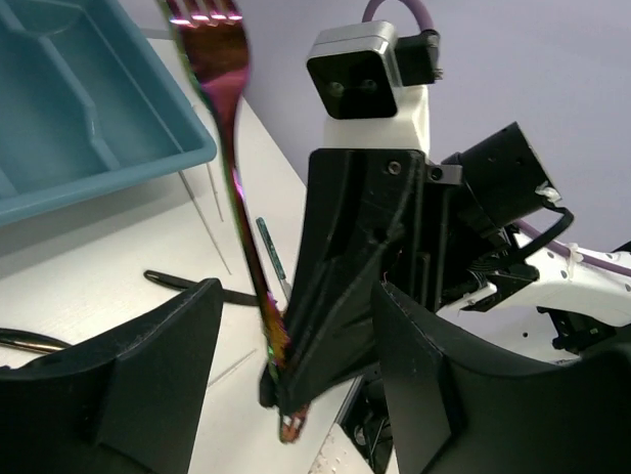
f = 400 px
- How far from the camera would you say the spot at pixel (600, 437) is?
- Roughly 3.8 centimetres
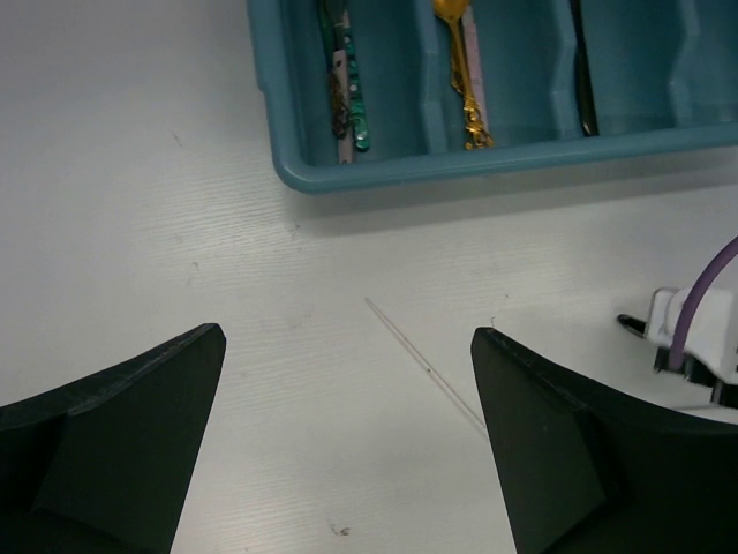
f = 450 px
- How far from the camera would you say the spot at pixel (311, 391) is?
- Roughly 40.2 centimetres
